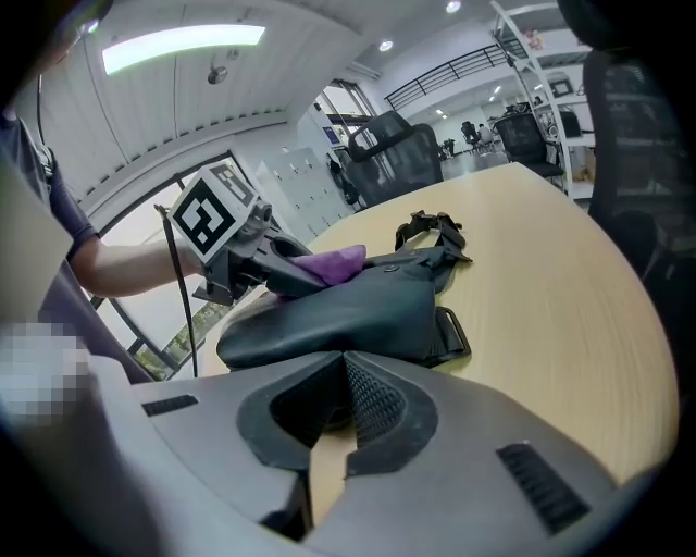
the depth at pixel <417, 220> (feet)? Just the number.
0.9
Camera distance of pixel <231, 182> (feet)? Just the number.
0.4
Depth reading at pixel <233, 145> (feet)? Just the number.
6.0
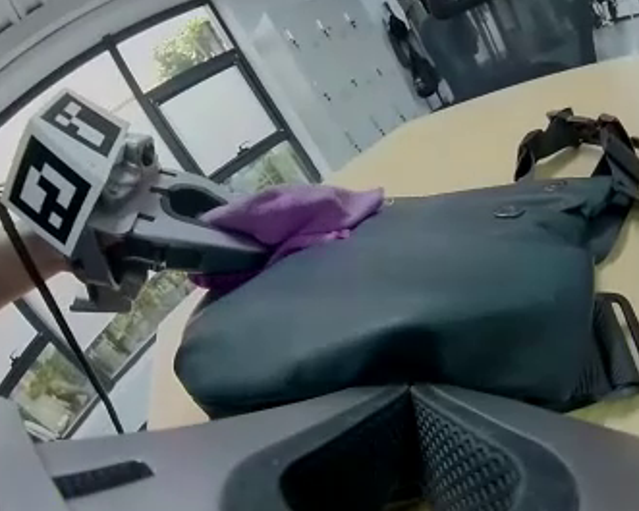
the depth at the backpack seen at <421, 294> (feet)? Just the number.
0.4
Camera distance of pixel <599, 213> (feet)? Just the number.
0.4
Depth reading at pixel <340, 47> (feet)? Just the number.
6.7
